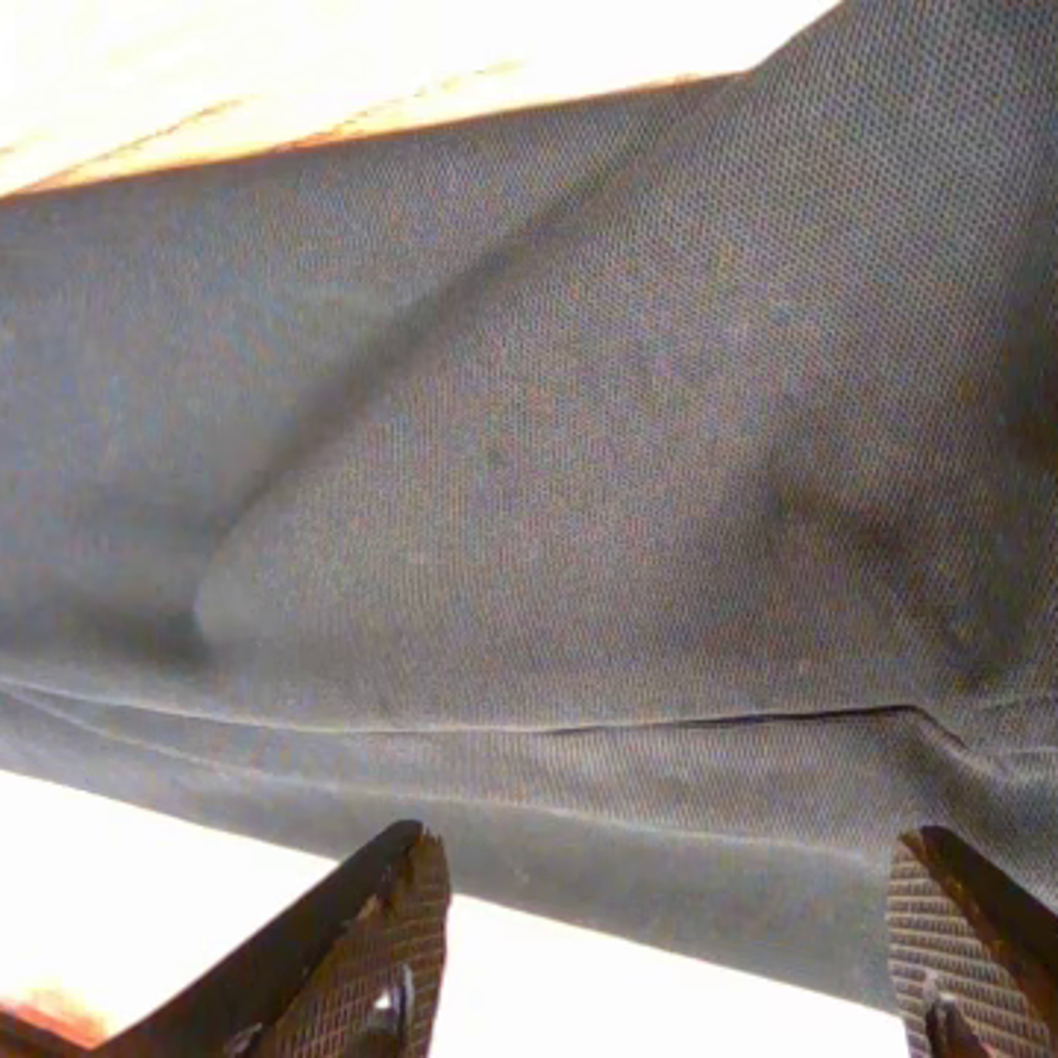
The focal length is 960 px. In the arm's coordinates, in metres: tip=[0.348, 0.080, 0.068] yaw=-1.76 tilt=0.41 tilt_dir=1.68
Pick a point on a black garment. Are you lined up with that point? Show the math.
Black garment: pixel (727, 474)
Where the gripper would land: (826, 556)
Error right in the image: about -0.017 m
Error up in the image: about 0.009 m
Image right, in the arm's axes = (cos(yaw), sin(yaw)) = (cos(-1.76), sin(-1.76)) = (-0.188, -0.982)
Image up, in the arm's axes = (-sin(yaw), cos(yaw)) = (0.982, -0.188)
Move = error right * image right + error up * image up = -0.017 * (-0.188, -0.982) + 0.009 * (0.982, -0.188) = (0.012, 0.015) m
Target = tip + move = (0.348, 0.080) + (0.012, 0.015) = (0.360, 0.095) m
Length of the move = sqrt(0.012^2 + 0.015^2) = 0.019 m
Lined up (within 0.02 m)? 0.019 < 0.02, so yes
